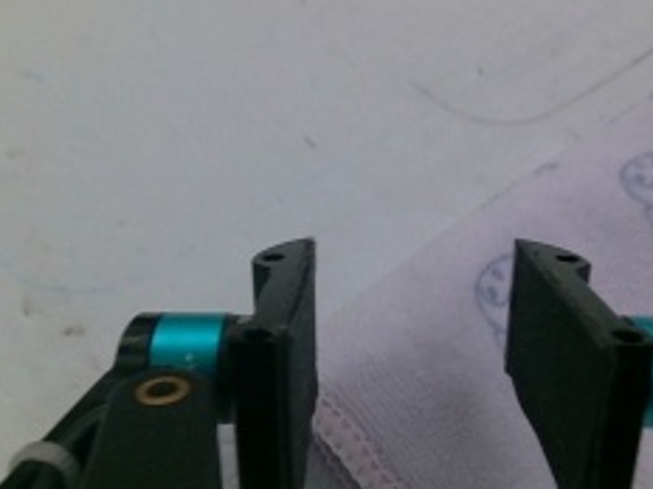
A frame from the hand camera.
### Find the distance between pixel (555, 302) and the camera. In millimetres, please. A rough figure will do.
85

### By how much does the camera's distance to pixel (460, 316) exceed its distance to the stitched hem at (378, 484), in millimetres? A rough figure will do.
32

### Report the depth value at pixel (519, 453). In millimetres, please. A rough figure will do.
115

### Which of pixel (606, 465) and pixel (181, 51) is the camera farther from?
pixel (181, 51)

